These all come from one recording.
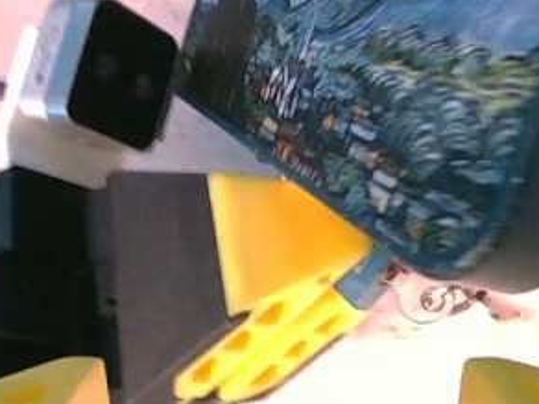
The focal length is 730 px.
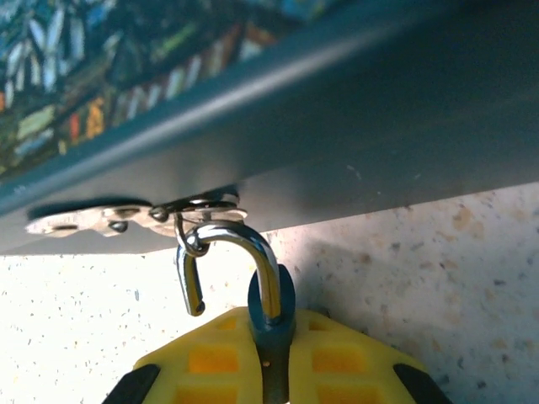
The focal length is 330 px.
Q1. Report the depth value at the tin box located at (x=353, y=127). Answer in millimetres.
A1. 51

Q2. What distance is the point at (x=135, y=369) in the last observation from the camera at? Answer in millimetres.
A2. 62

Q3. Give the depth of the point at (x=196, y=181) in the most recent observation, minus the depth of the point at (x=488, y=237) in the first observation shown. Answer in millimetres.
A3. -36

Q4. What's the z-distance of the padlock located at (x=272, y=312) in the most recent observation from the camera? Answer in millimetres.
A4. 75

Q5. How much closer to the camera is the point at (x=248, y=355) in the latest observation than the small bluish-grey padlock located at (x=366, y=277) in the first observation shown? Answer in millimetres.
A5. 107

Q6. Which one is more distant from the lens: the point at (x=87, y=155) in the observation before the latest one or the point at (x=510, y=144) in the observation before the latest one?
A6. point at (x=87, y=155) in the observation before the latest one

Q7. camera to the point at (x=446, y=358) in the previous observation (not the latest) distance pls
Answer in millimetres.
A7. 243

